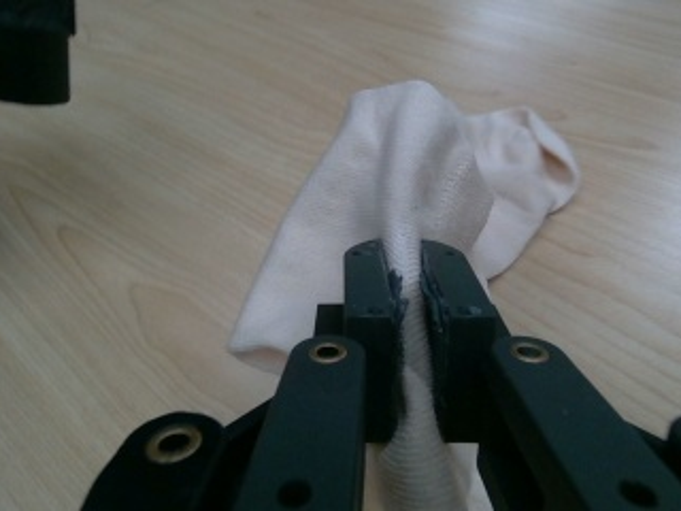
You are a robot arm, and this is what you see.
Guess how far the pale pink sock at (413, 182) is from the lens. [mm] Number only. 114
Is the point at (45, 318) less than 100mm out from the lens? No.
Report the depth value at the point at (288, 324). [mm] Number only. 136
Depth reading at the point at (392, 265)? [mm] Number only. 98
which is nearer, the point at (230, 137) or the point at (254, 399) point at (254, 399)
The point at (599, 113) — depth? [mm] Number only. 258
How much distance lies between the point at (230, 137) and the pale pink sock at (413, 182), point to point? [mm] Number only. 177
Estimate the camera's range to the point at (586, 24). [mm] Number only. 332
